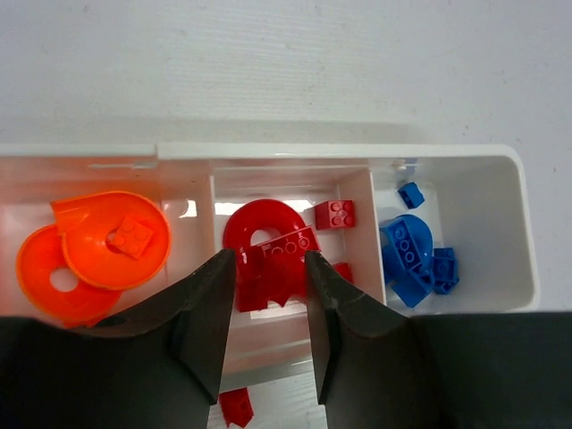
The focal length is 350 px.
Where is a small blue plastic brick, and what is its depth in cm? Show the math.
Position in the image: (409, 192)
Endpoints: (405, 185), (417, 205)
Span in pixels = √((417 − 405)² + (205 − 185)²) = 23 px
Real span ≈ 1.6 cm
Depth = focal length × real span ÷ span in pixels = 350 × 1.6 ÷ 23 = 24.3 cm
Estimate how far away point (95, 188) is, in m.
0.163
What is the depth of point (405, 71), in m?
0.258
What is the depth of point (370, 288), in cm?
19.6
